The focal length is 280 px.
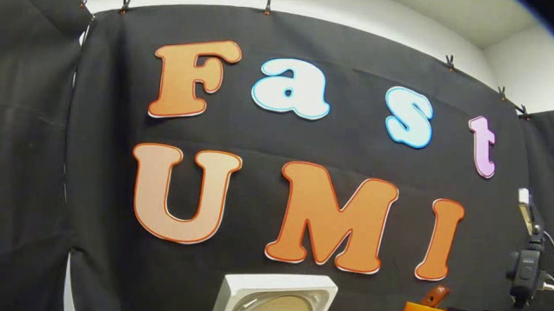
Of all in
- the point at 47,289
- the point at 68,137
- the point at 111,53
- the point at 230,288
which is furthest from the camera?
the point at 111,53

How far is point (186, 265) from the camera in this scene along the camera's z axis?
723 millimetres

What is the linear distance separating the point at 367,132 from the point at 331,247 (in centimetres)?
39.9

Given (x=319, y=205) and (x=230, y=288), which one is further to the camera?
(x=319, y=205)

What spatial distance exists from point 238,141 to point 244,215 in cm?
23.7

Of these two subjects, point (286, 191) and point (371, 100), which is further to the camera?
point (371, 100)

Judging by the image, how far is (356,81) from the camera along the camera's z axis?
33.99 inches

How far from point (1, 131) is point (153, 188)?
480mm

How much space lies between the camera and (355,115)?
2.739 feet

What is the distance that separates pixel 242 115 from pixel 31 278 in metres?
0.81

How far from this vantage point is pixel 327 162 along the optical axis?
79.5cm

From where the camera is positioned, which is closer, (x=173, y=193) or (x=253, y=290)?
(x=253, y=290)

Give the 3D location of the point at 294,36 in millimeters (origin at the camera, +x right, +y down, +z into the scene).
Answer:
(85, -471, 884)

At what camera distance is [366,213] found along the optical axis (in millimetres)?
770

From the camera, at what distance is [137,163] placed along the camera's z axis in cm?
76.8

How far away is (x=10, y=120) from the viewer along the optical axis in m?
0.45

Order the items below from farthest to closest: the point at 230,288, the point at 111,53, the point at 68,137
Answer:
the point at 111,53, the point at 68,137, the point at 230,288

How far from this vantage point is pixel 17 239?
43.3 centimetres

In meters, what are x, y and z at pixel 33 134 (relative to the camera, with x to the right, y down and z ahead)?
(-0.634, -0.117, 0.544)

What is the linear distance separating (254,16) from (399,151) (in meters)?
0.69

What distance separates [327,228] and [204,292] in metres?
0.42

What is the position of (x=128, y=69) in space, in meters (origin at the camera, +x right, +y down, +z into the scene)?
(-0.470, -0.367, 0.820)

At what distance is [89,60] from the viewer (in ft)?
2.64
